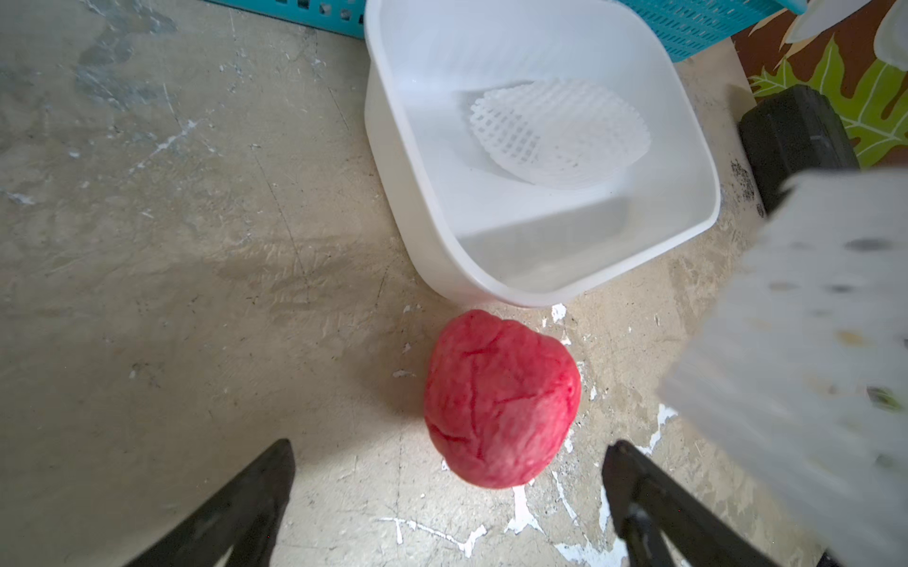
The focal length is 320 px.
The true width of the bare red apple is 0.06 m.
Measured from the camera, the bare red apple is 0.12 m away.
